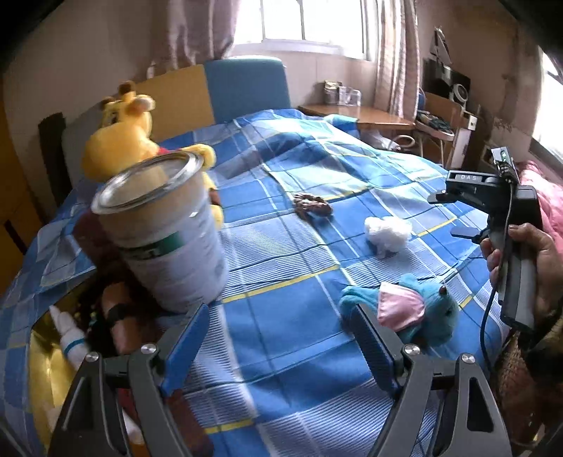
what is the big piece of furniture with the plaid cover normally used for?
sleeping
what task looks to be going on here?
tidying soft toys off the bed, probably into a bin
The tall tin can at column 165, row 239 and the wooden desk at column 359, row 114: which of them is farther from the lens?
the wooden desk
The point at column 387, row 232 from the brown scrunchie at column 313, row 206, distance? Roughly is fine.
5 inches
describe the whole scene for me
A bedroom with a bed under a blue and white plaid cover, with several soft toys scattered on it and a window behind. Black gripper jaws show along the bottom edge, next to a bin of toys and a large metallic cylinder on the left. On the right, a person's hand holds a black handheld gripper device.
